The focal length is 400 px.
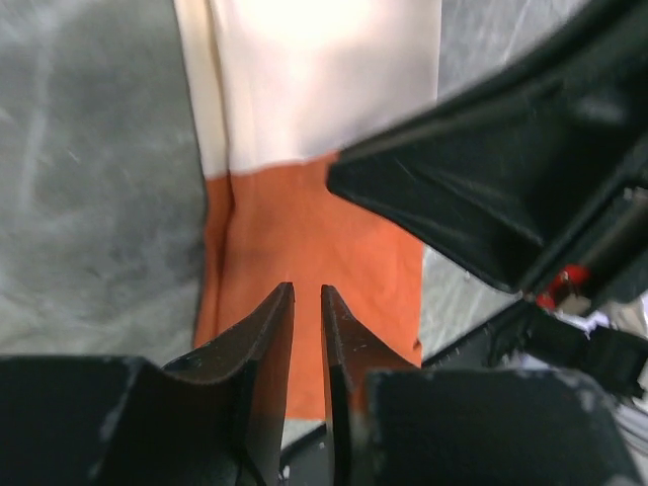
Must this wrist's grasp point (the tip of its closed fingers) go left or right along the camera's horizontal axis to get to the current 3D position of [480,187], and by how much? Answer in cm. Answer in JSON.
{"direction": "right", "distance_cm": 5.7}

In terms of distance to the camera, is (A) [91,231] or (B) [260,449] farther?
(A) [91,231]

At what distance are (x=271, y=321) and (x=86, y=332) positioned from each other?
97mm

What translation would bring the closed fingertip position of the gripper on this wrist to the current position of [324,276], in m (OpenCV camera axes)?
(0.007, 0.001, 0.084)

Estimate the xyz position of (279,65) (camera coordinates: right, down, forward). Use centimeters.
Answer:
(-1.9, -7.9, 17.2)

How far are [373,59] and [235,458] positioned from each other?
0.198 metres

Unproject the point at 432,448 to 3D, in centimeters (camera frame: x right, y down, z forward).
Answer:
(0.8, 1.5, 3.0)

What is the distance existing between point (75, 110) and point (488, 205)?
13.9 cm

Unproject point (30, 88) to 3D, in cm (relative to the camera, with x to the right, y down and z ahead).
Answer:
(-8.9, -4.8, 12.0)

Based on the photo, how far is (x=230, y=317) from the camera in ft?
0.626

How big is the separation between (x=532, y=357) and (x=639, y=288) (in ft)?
1.531

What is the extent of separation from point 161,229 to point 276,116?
71 mm

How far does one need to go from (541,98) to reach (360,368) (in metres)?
0.085

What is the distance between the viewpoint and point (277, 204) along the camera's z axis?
0.192 m

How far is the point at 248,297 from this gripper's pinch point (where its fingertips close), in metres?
0.056

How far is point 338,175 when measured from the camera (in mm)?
146

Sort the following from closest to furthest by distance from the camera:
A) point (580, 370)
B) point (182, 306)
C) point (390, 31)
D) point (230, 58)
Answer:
point (230, 58)
point (182, 306)
point (390, 31)
point (580, 370)

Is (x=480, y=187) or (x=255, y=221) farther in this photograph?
(x=255, y=221)

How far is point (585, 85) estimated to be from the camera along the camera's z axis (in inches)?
3.75

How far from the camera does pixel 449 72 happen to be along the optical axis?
0.252 m

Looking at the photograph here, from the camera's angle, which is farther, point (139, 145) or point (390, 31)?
point (390, 31)

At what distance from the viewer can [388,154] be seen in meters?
0.134

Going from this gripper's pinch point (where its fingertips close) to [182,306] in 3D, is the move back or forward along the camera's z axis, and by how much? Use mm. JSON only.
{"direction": "forward", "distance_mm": 31}

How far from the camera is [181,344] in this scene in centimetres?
18.7

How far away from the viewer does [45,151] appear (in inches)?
5.01

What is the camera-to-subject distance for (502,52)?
284 millimetres

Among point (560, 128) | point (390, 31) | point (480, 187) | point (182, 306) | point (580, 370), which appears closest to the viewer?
point (560, 128)
